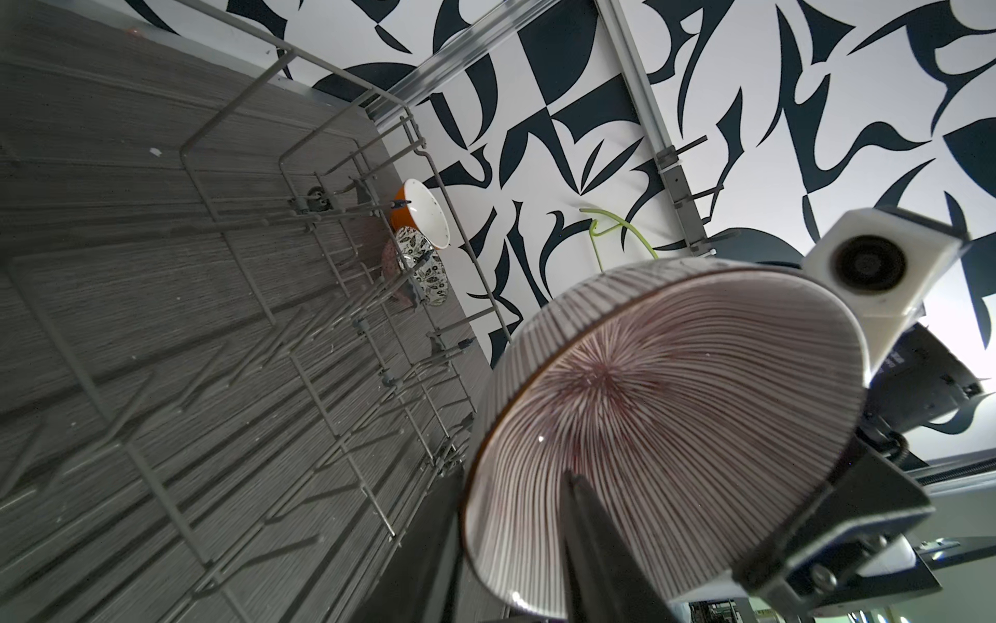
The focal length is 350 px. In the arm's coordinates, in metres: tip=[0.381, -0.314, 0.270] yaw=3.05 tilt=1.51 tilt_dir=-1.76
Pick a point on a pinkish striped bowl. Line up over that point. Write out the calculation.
Pinkish striped bowl: at (679, 381)
Going straight down, the gripper lands at: (487, 503)
Offset right in the picture ≈ 0.023 m
Offset up in the picture ≈ 0.032 m
Picture right, in the arm's axes = (cos(yaw), sin(yaw)) = (cos(3.05), sin(3.05)) = (-0.996, 0.091)
Picture up, in the arm's axes = (-sin(yaw), cos(yaw)) = (-0.091, -0.996)
Move = offset right × picture right + offset up × picture up = 0.023 × (-0.996, 0.091) + 0.032 × (-0.091, -0.996) = (-0.026, -0.030) m
New position = tip + move = (0.381, -0.314) + (-0.026, -0.030) = (0.355, -0.344) m
Distance to move = √((-0.026)² + (-0.030)²) = 0.040 m
Lined up already (within 0.02 m)? 0.040 ≥ 0.02, so no
